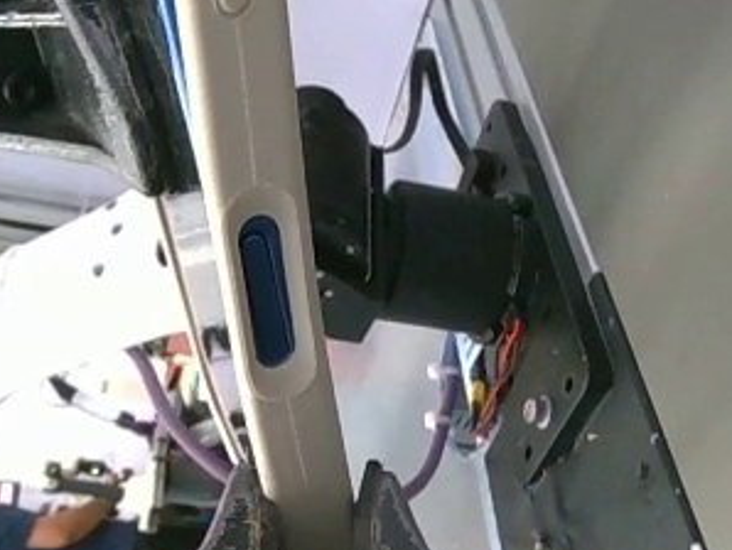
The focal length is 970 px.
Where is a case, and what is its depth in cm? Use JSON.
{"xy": [227, 131], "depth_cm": 10.0}
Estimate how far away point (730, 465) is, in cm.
27.7
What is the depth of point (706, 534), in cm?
28.5
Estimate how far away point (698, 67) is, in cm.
32.2
